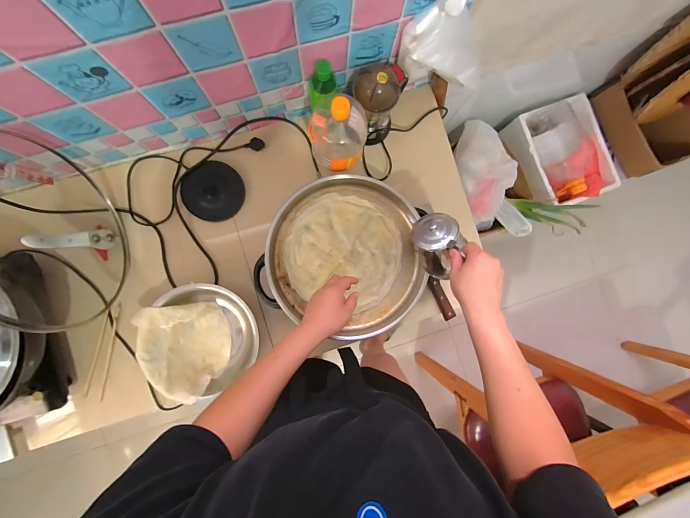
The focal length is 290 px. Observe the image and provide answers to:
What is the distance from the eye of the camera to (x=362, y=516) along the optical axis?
0.224 meters

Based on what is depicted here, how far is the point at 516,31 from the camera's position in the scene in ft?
2.224

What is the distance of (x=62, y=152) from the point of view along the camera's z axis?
0.602 metres

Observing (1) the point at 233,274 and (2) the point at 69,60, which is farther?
(1) the point at 233,274

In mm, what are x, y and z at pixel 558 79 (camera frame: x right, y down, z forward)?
(900, -758, 1226)

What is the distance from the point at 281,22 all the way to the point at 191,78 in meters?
0.193

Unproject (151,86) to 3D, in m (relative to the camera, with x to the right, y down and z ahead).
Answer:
(-0.344, -0.307, 0.515)

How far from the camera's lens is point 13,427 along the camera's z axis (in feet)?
2.218

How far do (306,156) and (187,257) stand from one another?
39.2 centimetres

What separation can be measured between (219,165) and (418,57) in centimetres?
50.5

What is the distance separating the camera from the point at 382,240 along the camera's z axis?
0.690m

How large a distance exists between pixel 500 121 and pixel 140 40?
1.376m

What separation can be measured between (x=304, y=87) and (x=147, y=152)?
40.5cm

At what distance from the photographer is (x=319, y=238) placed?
0.673 meters

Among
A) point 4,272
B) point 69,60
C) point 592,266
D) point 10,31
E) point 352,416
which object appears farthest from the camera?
point 592,266

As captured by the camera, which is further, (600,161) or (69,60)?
(600,161)

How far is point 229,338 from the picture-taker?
727 millimetres

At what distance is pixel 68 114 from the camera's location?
1.720ft

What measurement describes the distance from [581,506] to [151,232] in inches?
34.57

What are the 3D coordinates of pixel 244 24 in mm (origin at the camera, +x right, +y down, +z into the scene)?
(-157, -367, 455)

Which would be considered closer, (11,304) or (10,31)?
(10,31)

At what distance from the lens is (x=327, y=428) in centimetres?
29.4

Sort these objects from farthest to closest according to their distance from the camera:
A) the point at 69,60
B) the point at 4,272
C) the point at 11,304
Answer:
the point at 4,272 > the point at 11,304 > the point at 69,60
